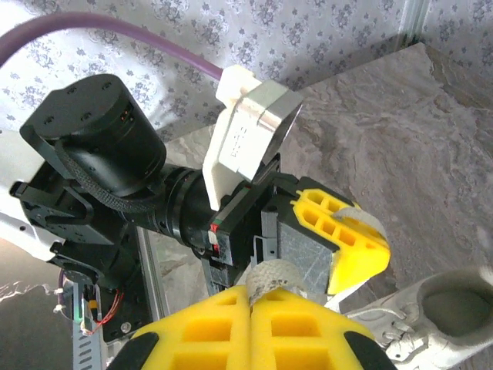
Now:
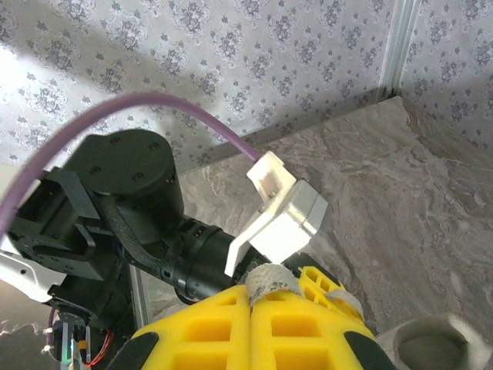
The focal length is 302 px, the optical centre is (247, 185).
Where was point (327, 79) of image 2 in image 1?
[342, 25]
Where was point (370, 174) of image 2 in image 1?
[389, 127]
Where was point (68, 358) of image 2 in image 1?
[80, 316]
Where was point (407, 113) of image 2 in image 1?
[430, 61]
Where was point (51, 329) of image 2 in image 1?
[61, 290]
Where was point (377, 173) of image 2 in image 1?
[396, 125]
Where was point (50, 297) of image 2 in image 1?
[53, 254]
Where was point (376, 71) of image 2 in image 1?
[396, 14]
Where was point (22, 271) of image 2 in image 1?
[21, 228]
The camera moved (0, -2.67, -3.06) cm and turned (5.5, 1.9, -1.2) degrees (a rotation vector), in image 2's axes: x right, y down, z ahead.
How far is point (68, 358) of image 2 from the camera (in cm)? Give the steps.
Same point in image 1: (80, 316)
Lens distortion: small
With the camera's turn undone = (80, 316) rotated by (-5.5, -1.9, 1.2) degrees = (55, 351)
Parallax in x = 55 - 68 = -13 px
Pixels from centre = 55 - 247 = -192 px
Depth = (focal length · move right - pixels from centre · move ahead) / parallax = (302 · 0 - (-192) · (-3.06)) / (-13) = (0 - 587.52) / (-13) = -587.52 / (-13) = 45.2 cm
